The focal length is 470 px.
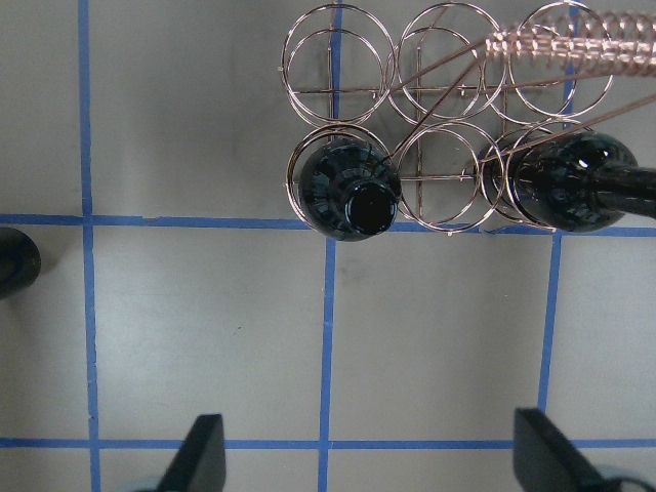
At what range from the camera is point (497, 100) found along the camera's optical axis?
475mm

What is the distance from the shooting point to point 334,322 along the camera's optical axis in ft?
1.627

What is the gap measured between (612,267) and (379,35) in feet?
1.122

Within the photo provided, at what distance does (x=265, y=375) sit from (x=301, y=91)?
29.4cm

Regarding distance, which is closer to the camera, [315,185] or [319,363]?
[315,185]

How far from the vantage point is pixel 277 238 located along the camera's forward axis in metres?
0.483

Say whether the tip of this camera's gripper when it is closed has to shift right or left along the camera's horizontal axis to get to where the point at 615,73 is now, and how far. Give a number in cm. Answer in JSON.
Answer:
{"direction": "right", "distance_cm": 9.1}

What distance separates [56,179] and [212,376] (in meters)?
0.252

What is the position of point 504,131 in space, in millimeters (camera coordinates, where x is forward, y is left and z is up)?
(472, -170, 111)

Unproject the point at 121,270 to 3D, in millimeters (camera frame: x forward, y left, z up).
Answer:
(479, 215, -27)

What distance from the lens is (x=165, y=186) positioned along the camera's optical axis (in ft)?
1.546

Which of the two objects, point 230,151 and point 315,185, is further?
point 230,151

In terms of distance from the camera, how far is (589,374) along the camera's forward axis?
0.516 m

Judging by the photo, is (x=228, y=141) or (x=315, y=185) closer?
(x=315, y=185)

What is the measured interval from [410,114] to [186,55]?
226mm

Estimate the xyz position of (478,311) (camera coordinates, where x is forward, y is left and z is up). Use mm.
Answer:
(501, -152, -72)

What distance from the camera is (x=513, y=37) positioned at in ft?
0.541

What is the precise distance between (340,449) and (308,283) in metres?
0.187

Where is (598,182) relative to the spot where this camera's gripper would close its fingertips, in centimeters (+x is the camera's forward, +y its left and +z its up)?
(14.2, -15.8, 9.8)

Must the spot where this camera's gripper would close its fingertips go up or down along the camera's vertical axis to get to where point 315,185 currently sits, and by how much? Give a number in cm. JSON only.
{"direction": "up", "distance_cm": 9.8}

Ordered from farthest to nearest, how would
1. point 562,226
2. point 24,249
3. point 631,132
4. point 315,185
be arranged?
point 631,132 → point 24,249 → point 562,226 → point 315,185

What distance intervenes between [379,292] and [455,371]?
120 mm

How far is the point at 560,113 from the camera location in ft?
1.555

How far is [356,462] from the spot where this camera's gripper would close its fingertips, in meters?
0.399

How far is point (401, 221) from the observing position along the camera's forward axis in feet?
1.593

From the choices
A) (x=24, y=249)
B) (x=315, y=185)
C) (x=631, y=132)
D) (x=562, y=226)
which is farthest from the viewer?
(x=631, y=132)

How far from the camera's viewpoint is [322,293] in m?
0.492
